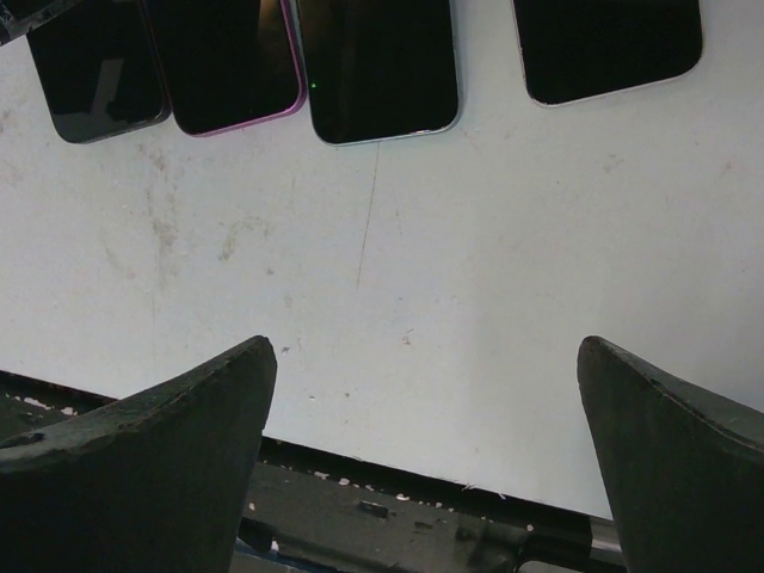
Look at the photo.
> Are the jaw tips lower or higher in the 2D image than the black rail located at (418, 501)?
Higher.
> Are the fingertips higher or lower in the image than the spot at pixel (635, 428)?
Higher.
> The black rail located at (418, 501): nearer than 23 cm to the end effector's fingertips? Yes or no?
Yes.
